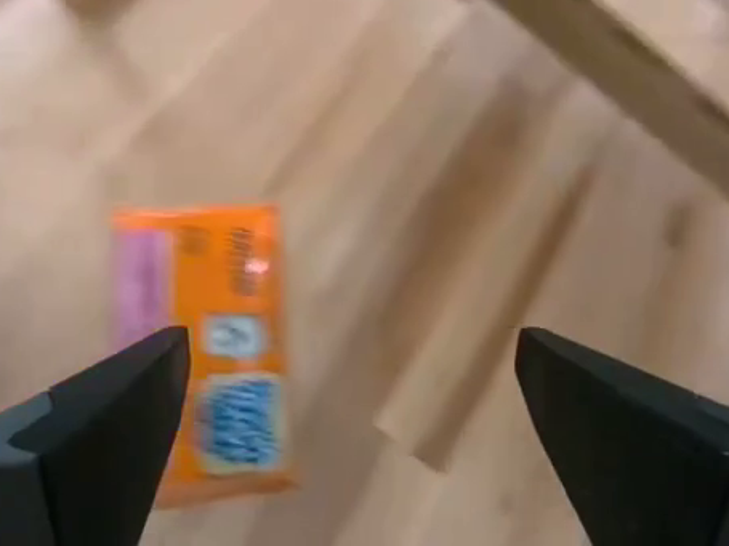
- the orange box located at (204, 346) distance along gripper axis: 1.2 centimetres
